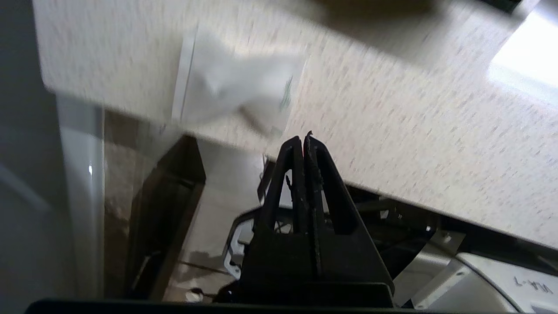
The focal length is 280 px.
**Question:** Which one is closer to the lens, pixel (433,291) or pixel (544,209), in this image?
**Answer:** pixel (544,209)

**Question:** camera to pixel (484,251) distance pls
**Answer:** approx. 405 mm

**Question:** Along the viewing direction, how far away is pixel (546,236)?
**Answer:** approx. 323 mm

